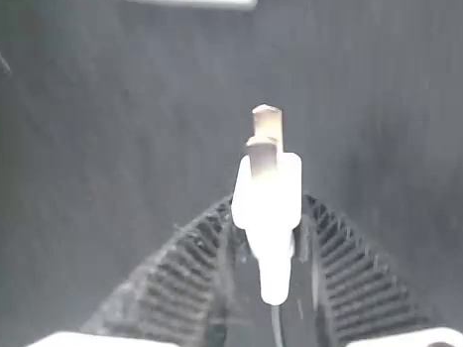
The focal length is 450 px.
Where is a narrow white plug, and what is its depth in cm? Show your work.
Pixel: (267, 196)
Edges: (232, 205), (300, 205)
Apparent size = 300 − 232 = 68 px
Physical size ≈ 1.8 cm
Depth = focal length × physical size / apparent size = 450 × 1.8 / 68 = 11.9 cm
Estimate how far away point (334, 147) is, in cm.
17.1
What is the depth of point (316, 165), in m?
0.171
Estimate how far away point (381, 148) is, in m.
0.172
